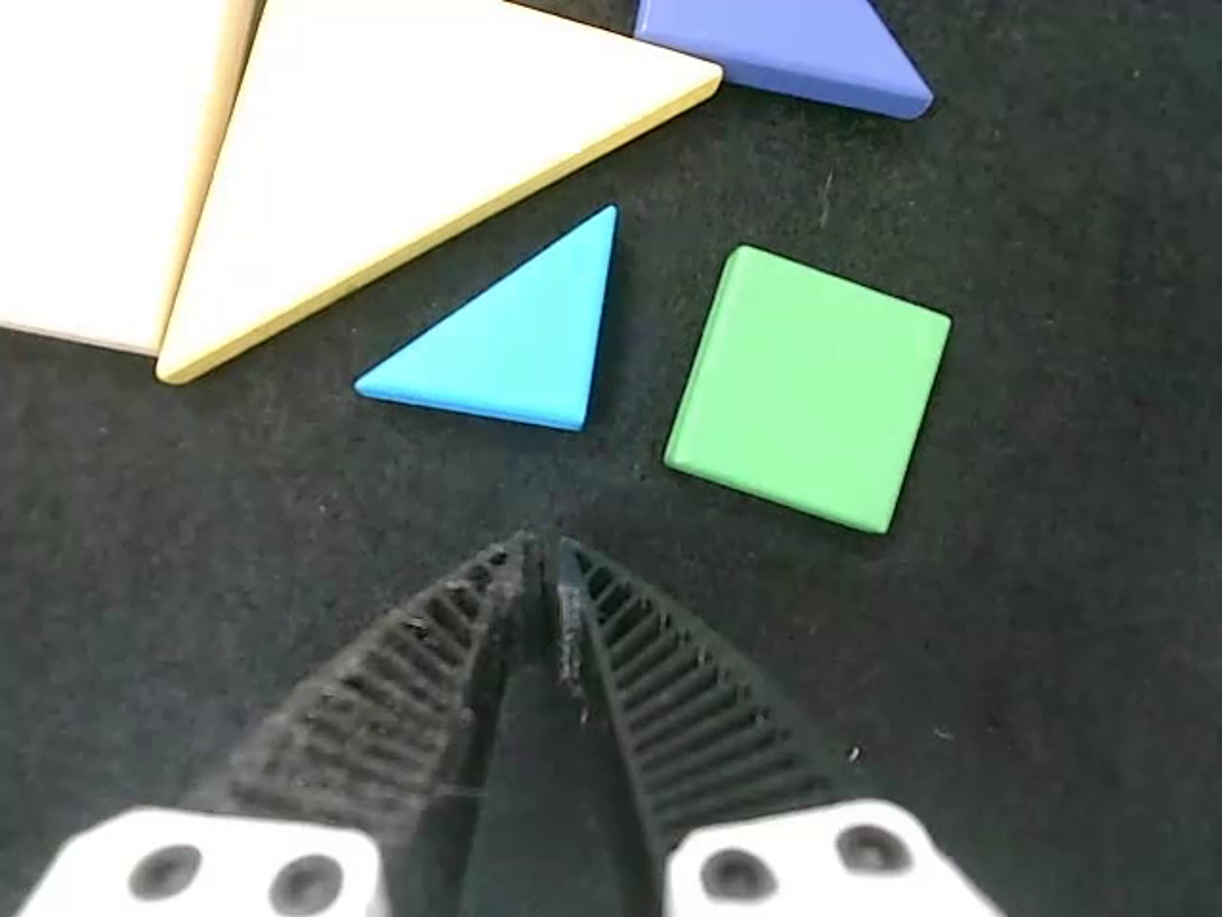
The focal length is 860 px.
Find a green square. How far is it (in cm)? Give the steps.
Location: (806, 384)
Edges: (698, 353), (921, 427)
Size in pixels = √((921 - 698)² + (427 - 353)²) = 235 px
Real size ≈ 3.5 cm
Distance from the camera = focal length · real size / size in pixels = 860 · 3.5 / 235 = 12.8 cm
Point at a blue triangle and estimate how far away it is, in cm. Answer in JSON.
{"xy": [516, 346], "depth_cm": 12.8}
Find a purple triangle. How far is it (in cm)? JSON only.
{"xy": [783, 44], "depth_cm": 13.6}
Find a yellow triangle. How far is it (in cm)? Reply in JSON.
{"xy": [411, 132], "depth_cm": 13.2}
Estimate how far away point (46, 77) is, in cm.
12.8
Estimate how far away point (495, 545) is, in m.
0.131
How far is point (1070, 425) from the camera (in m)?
0.142
